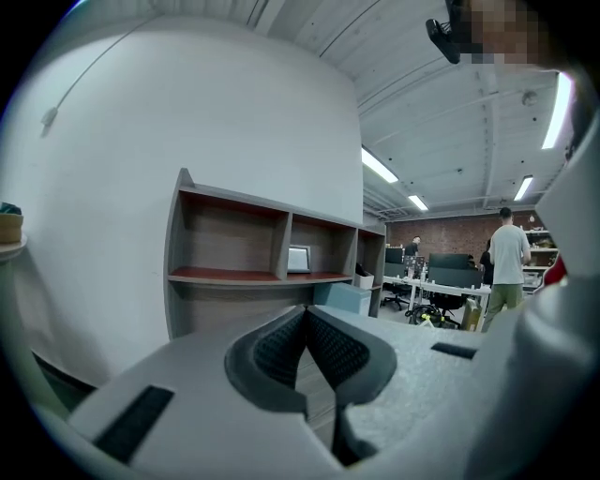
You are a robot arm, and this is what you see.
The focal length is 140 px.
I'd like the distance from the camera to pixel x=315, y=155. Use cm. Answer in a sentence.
Relative to the camera, pixel x=315, y=155 sits at a depth of 62.9 cm.
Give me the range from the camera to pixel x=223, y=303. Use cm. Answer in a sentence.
From the lens, pixel x=223, y=303 is about 41.7 cm away.
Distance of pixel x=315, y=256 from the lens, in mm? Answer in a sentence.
Measured from the camera, pixel x=315, y=256 is 611 mm away.
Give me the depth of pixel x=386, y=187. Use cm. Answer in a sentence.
Measured from the camera, pixel x=386, y=187 is 314.2 cm away.
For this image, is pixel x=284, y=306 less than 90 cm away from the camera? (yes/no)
Yes
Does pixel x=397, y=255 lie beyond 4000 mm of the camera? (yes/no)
No
